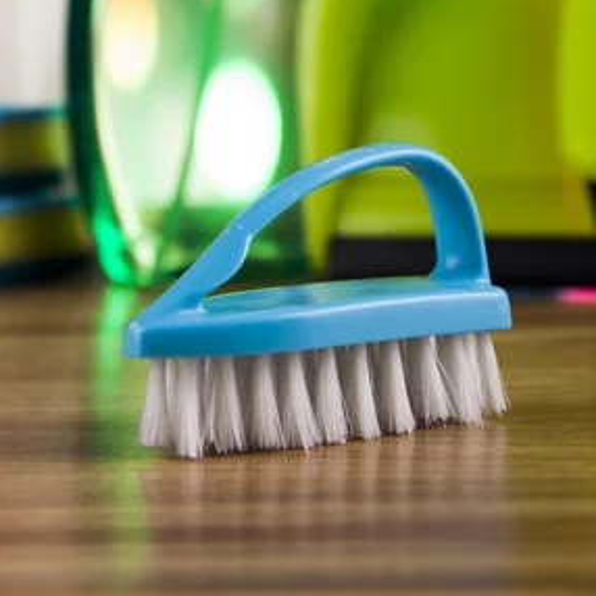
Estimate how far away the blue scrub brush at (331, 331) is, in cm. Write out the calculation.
Edge pixels: (129, 323), (512, 323)
True size parallel to the image plane ~ 9.5 cm
Size in pixels = 512 - 129 = 383 px
Focal length ~ 3320 px
Depth = focal length * true size / size in pixels = 3320 * 9.5 / 383 = 82.3 cm
